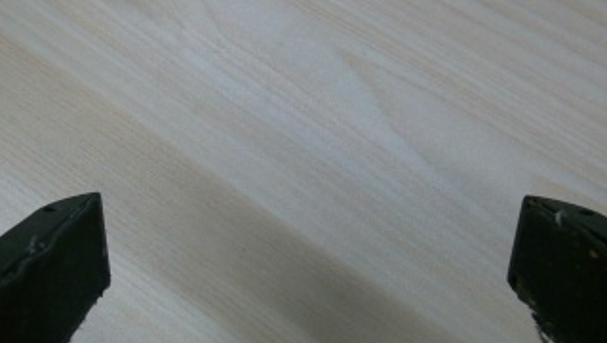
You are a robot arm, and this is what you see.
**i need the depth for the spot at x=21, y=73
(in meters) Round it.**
0.16 m.

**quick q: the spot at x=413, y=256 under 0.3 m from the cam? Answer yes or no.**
Yes.

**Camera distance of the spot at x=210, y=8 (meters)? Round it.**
0.17 m.

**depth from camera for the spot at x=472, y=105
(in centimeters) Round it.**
17 cm.

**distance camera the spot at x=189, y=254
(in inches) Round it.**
6 in.

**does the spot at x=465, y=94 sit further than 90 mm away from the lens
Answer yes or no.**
Yes.

